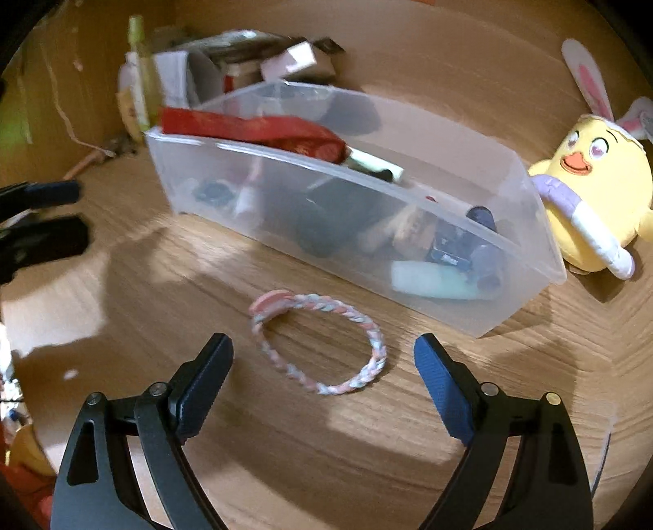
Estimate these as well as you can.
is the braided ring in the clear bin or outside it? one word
outside
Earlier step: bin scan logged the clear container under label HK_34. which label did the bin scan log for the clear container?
HK_34
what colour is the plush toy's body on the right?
yellow
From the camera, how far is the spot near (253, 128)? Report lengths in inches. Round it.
6
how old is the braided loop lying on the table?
Can't tell its age from the photo.
